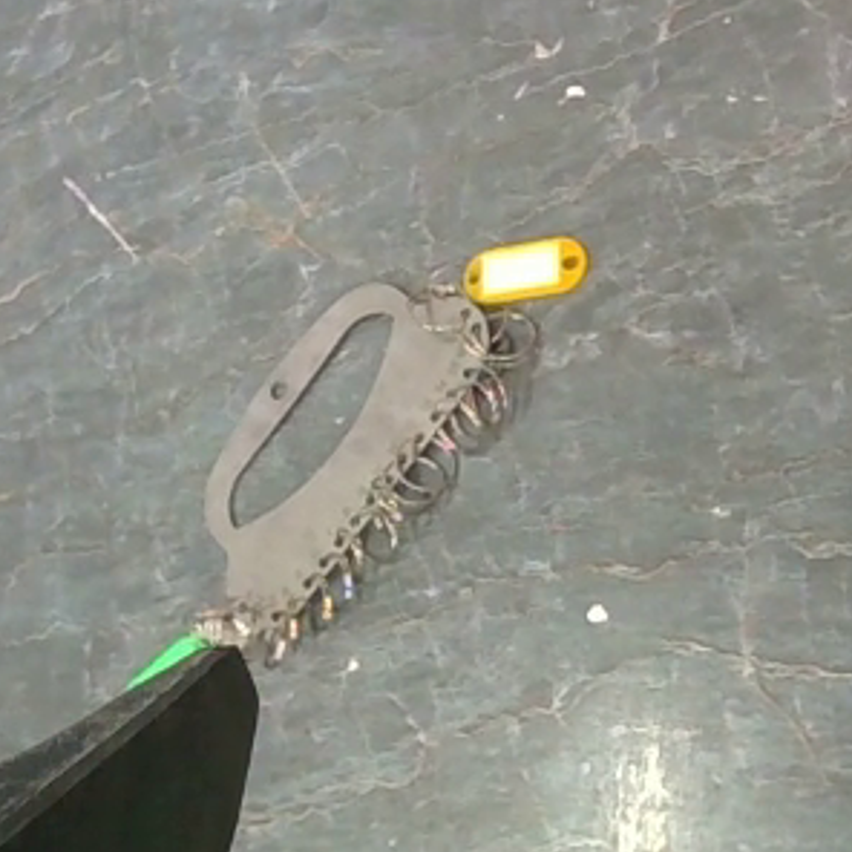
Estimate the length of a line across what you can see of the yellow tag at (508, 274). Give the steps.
True size ≈ 4.8 cm
Edges: (464, 283), (585, 260)
Size in the image = √((585 - 464)² + (283 - 260)²) = 123 px
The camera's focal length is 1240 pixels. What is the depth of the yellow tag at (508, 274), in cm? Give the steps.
Distance = focal length × true size / size in the image = 1240 × 4.8 / 123 = 48.4 cm
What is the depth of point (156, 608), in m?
0.499
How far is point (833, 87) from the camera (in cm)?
43.7
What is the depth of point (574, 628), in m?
0.431
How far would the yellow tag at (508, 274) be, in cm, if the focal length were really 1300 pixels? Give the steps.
Distance = focal length × true size / size in the image = 1300 × 4.8 / 123 = 50.7 cm
